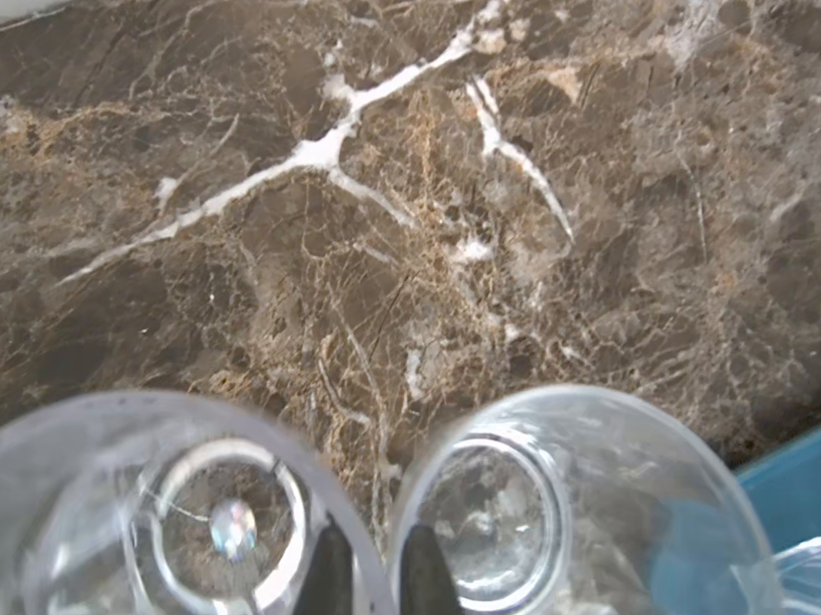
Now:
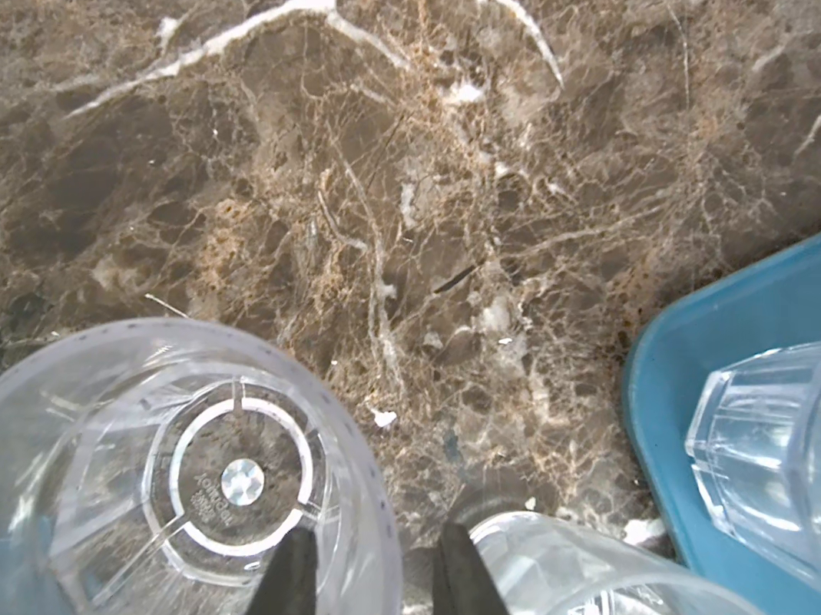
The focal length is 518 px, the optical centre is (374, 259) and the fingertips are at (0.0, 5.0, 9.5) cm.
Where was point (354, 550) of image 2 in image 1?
out of view
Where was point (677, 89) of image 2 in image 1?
[693, 242]
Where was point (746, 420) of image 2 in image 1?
out of view
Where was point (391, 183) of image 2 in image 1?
[395, 350]
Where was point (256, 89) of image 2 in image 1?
[256, 250]
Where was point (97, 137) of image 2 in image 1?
[89, 305]
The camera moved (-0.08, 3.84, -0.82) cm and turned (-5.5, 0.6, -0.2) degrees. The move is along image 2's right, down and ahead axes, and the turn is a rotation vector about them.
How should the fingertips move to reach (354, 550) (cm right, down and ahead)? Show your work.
Same point in image 1: out of view, so can't triangulate
Depth ~ 11.8 cm
Right of the camera ~ -0.4 cm
Down from the camera ~ 6.2 cm
Offset = (right, down, depth) - fingertips = (-0.4, 6.2, 11.8) - (0.0, 5.0, 9.5) = (-0.4, 1.2, 2.3) cm
Between the fingers? no
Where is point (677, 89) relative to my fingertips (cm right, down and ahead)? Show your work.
Same point in image 1: (693, 242)
Lens distortion: small, but non-square pixels can throw off triangulation
Depth ~ 20.5 cm
Right of the camera ~ 12.0 cm
Down from the camera ~ -6.3 cm
Offset = (right, down, depth) - fingertips = (12.0, -6.3, 20.5) - (0.0, 5.0, 9.5) = (12.0, -11.3, 11.0) cm
Between the fingers? no
